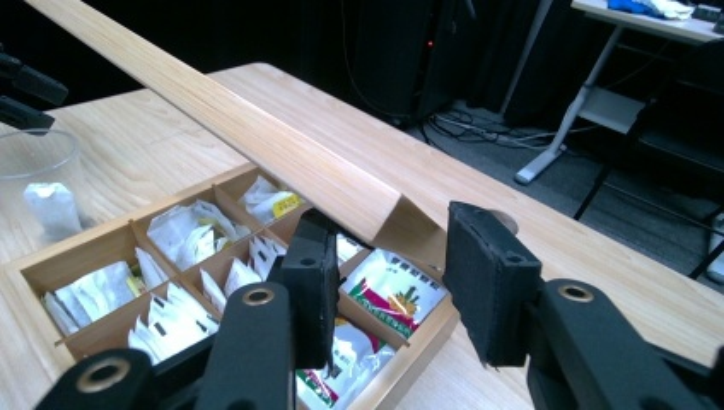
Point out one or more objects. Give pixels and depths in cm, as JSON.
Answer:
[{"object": "single tea bag", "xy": [52, 209], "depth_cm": 31.6}]

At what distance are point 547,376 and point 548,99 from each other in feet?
7.437

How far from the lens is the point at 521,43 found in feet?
6.291

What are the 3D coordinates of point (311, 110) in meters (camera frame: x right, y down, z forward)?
(-0.081, -0.154, 0.606)

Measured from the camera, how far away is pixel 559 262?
1.349 feet

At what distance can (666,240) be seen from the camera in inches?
63.11

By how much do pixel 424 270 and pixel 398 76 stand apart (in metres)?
1.567

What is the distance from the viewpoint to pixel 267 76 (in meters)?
0.687

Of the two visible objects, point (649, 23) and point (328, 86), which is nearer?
point (649, 23)

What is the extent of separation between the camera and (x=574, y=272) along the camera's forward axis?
1.319 ft

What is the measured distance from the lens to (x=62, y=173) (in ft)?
0.961

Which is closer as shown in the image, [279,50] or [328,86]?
[279,50]

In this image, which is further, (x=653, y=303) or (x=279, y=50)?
(x=279, y=50)

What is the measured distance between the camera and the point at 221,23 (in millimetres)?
1180

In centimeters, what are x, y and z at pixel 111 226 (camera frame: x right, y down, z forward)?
(-18.3, 1.6, 27.0)

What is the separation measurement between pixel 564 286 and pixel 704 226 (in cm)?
211.0

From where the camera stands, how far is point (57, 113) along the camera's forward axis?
503 mm

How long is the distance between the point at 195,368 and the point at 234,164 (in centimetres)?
43.2
